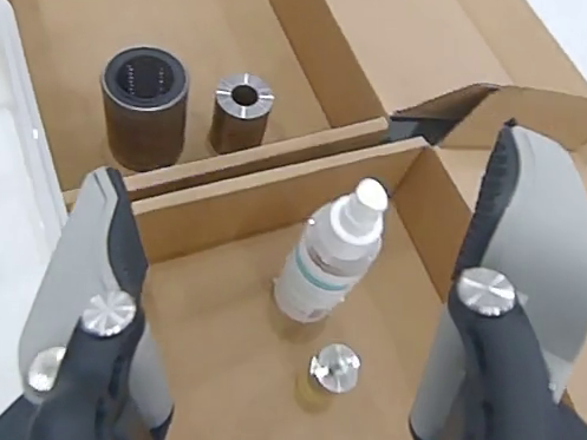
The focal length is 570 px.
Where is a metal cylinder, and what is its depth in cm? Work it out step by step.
Pixel: (143, 78)
Edge pixels: (104, 109), (186, 109)
Span in the image = 186 − 104 = 82 px
Real span ≈ 4.6 cm
Distance from the camera = focal length × real span / span in the image = 570 × 4.6 / 82 = 32.0 cm
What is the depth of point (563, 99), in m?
0.415
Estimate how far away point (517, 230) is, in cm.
9.9
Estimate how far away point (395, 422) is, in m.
0.338
